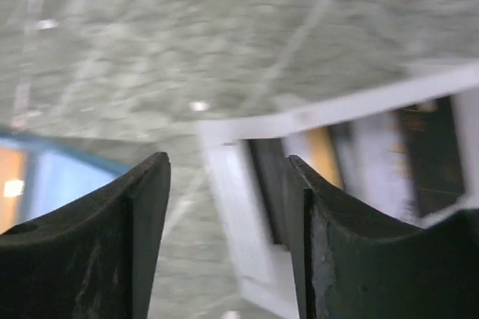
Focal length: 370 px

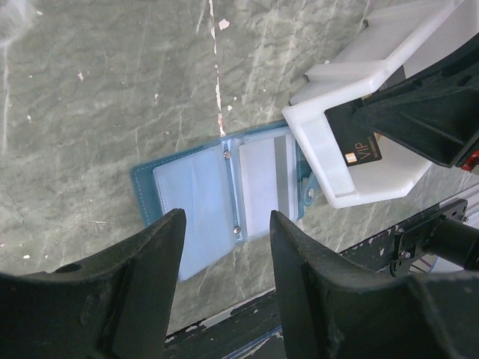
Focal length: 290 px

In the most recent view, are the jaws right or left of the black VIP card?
Left.

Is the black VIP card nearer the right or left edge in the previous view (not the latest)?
Right.

